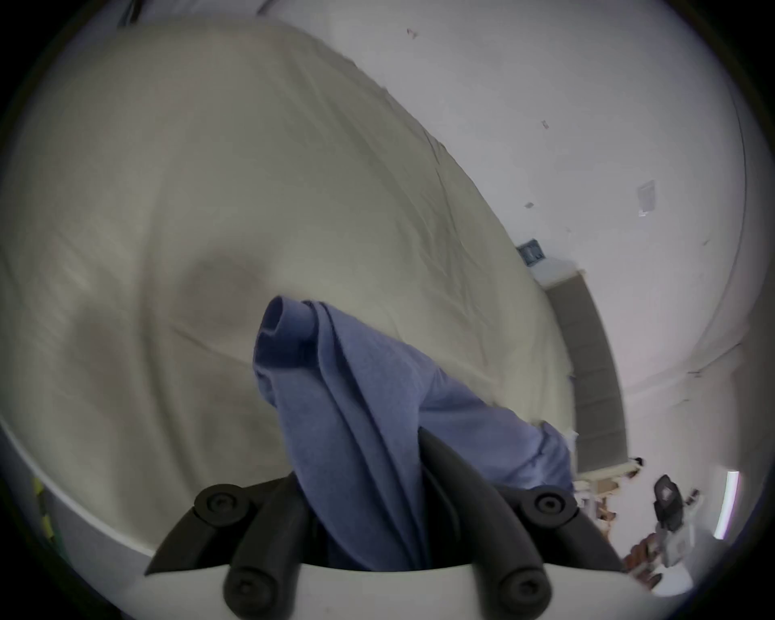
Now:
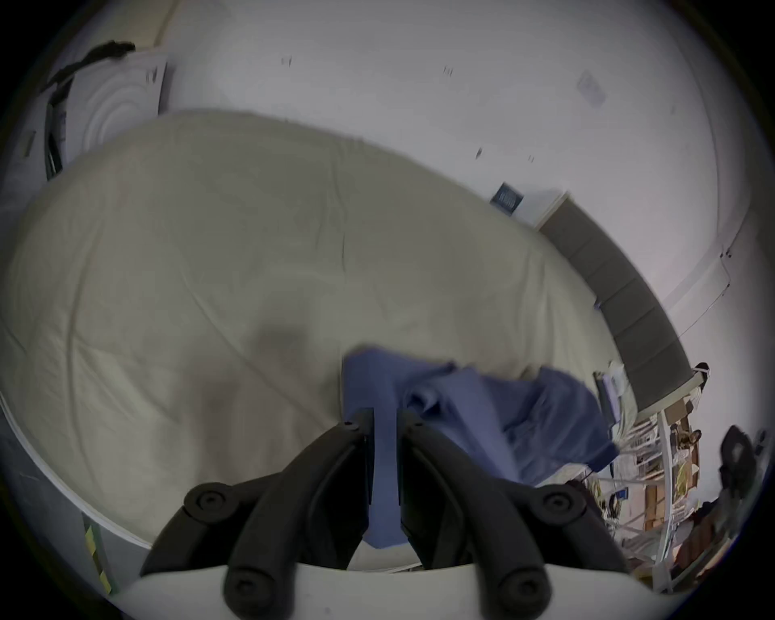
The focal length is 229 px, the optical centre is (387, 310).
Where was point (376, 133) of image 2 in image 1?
[455, 147]
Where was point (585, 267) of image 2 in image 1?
[572, 339]
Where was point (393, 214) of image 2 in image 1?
[481, 256]
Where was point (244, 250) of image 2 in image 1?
[409, 261]
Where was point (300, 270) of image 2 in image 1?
[447, 301]
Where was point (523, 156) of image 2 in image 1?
[562, 225]
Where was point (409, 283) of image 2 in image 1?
[493, 332]
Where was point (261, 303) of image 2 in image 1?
[430, 329]
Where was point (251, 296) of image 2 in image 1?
[423, 319]
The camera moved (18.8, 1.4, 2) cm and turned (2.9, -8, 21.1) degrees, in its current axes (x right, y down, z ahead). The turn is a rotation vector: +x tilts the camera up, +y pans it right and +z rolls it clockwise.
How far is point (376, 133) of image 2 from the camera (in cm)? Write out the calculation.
Same point in image 1: (455, 147)
Lens distortion: too large to triangulate
Depth ≈ 81.9 cm
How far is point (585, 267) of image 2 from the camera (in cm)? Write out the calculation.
Same point in image 1: (572, 339)
Lens distortion: too large to triangulate
Depth ≈ 82.5 cm
